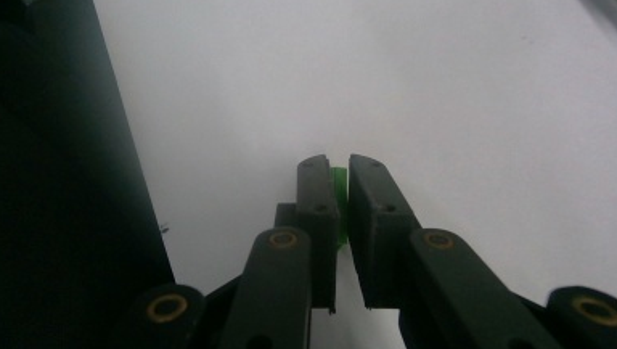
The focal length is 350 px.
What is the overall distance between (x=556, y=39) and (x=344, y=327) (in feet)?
0.434

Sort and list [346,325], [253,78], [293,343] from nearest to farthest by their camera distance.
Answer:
[293,343], [346,325], [253,78]

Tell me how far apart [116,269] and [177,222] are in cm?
2.9

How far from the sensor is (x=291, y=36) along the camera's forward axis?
0.455ft

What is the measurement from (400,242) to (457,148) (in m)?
0.065

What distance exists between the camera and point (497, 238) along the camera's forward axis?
0.387 ft

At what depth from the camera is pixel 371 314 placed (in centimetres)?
11.5

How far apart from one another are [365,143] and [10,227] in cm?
13.6

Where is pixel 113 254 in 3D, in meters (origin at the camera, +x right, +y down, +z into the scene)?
(-0.072, 0.030, 0.129)

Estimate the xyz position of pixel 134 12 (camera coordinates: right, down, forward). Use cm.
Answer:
(-7.4, -6.9, 14.6)

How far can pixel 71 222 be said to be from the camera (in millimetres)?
133

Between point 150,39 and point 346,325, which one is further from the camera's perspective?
point 150,39

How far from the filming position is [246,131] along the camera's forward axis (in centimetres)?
13.1

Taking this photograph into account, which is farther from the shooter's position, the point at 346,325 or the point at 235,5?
the point at 235,5

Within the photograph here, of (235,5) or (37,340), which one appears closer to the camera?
(37,340)

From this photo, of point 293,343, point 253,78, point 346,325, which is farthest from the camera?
point 253,78

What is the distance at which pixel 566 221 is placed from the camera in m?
0.118

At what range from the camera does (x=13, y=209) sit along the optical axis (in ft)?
0.431

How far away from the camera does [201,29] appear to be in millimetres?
142

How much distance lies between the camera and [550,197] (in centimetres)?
12.0

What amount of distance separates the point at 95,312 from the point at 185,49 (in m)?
0.104

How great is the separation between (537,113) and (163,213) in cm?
14.1

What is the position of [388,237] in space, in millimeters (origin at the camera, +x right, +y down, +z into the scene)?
(17, 13, 75)
